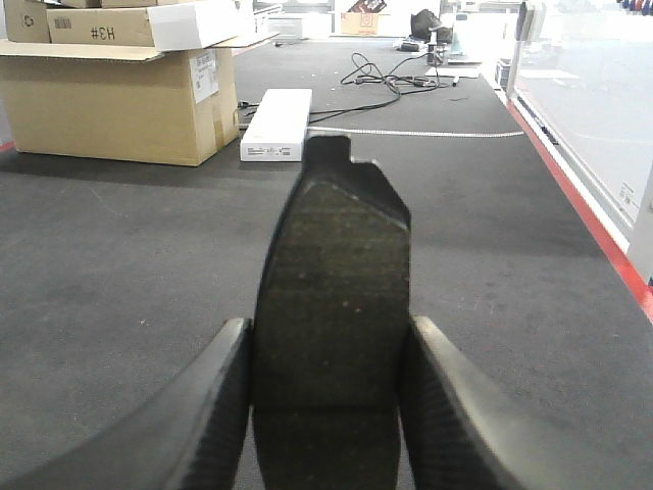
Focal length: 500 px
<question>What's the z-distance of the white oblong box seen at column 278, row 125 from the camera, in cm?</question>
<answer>121.6 centimeters</answer>
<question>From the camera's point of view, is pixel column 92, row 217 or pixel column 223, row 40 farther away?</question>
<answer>pixel column 223, row 40</answer>
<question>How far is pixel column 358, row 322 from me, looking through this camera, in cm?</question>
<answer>11.6 centimeters</answer>
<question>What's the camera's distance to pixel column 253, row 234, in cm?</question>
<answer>81.3 centimeters</answer>
